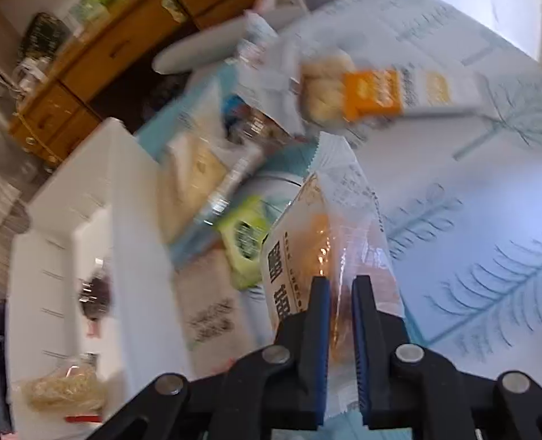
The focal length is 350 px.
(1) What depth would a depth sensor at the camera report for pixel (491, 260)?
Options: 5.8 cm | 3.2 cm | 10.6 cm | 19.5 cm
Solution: 19.5 cm
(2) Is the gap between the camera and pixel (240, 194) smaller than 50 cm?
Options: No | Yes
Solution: Yes
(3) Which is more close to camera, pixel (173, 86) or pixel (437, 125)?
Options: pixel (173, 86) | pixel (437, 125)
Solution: pixel (437, 125)
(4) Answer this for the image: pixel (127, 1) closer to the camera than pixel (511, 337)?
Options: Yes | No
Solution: No
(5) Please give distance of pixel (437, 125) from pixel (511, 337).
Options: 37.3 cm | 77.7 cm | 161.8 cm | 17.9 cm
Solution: 17.9 cm
